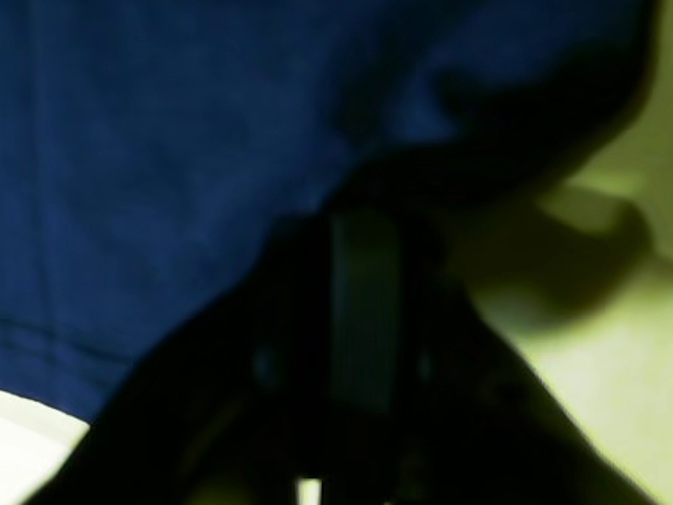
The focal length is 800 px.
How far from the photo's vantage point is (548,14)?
0.12 metres

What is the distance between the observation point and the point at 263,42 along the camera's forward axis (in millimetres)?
145

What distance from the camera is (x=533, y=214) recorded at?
0.411 feet

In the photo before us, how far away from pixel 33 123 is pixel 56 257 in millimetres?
34

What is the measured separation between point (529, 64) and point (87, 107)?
0.328ft

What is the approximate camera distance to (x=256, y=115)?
0.15 m

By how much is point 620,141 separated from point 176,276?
0.10 metres

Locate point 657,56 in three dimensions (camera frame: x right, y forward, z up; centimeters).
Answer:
(4.5, 11.3, 2.7)

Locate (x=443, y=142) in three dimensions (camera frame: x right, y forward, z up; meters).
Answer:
(0.016, 0.125, 0.017)

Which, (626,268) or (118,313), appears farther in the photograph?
(118,313)

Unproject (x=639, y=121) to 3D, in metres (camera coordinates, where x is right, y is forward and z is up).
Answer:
(0.044, 0.117, 0.019)

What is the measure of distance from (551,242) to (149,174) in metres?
0.09

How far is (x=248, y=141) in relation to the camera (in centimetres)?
15.5

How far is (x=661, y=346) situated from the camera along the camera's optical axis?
126 millimetres

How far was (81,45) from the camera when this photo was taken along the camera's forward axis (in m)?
0.17

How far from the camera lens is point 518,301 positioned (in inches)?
5.14

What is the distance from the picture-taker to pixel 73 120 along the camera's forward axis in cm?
18.0

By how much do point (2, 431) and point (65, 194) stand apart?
0.309 feet

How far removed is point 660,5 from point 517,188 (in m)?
0.03

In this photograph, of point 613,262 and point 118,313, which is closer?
point 613,262
